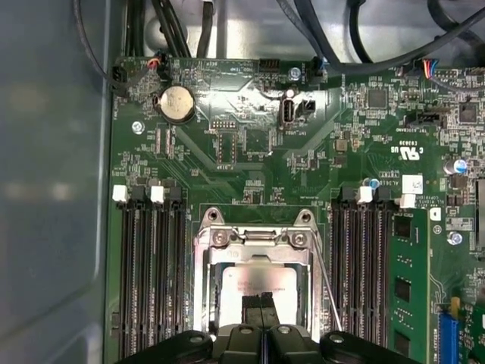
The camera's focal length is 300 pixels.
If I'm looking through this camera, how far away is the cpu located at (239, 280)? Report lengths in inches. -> About 6.7 inches.
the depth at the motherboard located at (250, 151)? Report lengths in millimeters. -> About 182 millimeters.
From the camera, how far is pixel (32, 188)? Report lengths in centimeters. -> About 11.6 centimeters.
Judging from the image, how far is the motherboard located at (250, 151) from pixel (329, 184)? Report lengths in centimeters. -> About 5.2 centimeters.
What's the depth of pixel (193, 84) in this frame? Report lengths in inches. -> About 7.2 inches.
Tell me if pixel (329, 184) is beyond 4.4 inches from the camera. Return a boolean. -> True
